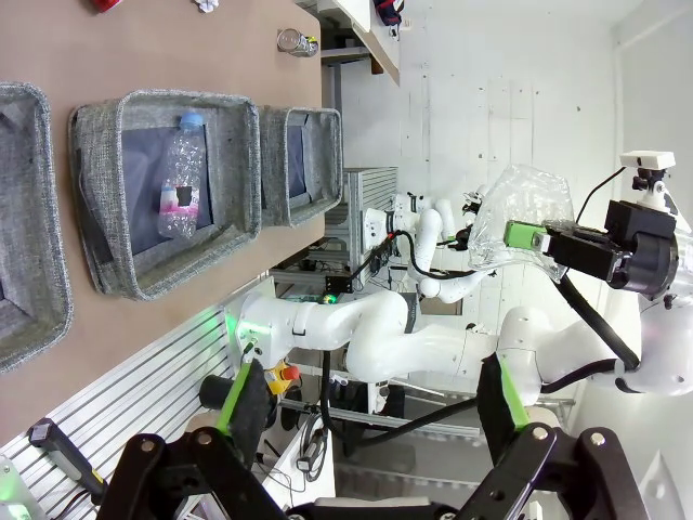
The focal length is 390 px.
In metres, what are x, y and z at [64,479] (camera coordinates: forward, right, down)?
(0.425, -0.445, 0.330)

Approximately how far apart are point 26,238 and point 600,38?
13.357ft

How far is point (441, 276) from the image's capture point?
72.08 inches

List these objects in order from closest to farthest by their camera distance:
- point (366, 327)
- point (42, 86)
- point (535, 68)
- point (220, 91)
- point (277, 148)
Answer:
1. point (42, 86)
2. point (220, 91)
3. point (277, 148)
4. point (366, 327)
5. point (535, 68)

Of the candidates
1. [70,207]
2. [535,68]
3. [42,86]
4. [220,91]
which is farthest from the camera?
[535,68]

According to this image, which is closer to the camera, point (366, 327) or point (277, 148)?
point (277, 148)

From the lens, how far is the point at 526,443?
87 millimetres

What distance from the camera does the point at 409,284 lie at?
261.4 centimetres

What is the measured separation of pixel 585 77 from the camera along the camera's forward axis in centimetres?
281.2

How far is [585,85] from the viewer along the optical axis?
9.297 feet

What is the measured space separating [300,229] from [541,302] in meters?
3.154

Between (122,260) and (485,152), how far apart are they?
11.296ft

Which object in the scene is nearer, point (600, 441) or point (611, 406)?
point (600, 441)

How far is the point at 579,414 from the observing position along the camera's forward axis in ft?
11.003

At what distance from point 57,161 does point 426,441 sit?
11.645 feet

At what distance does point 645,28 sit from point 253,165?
325.9cm

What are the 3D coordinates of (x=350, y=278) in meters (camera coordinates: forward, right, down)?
(2.017, -0.004, 0.065)

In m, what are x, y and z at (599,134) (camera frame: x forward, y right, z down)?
(2.897, 2.224, -1.177)

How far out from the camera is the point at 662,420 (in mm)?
1724

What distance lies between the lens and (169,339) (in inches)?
28.17

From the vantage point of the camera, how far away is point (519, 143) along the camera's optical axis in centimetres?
319.3

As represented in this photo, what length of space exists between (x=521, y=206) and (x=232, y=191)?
17.50 inches

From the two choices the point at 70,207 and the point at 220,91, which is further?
the point at 220,91
